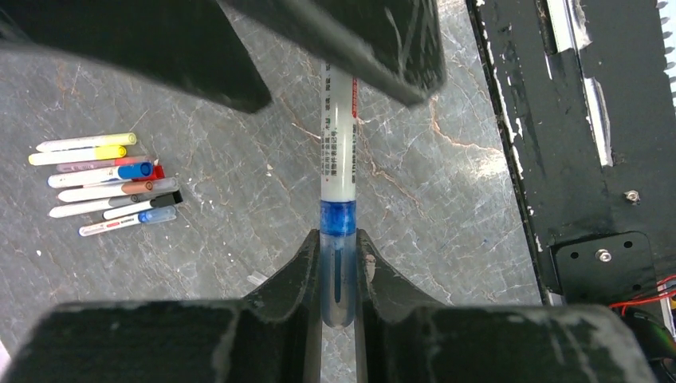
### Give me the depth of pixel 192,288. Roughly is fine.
Approximately 0.39 m.

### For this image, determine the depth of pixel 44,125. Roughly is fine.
Approximately 0.38 m.

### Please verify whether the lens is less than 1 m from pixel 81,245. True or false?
True.

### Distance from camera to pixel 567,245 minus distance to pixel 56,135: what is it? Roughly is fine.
Approximately -0.09 m.

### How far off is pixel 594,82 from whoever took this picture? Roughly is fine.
Approximately 0.26 m.

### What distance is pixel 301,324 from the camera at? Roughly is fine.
Approximately 0.06 m.

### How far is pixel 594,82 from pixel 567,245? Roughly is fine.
Approximately 0.13 m.

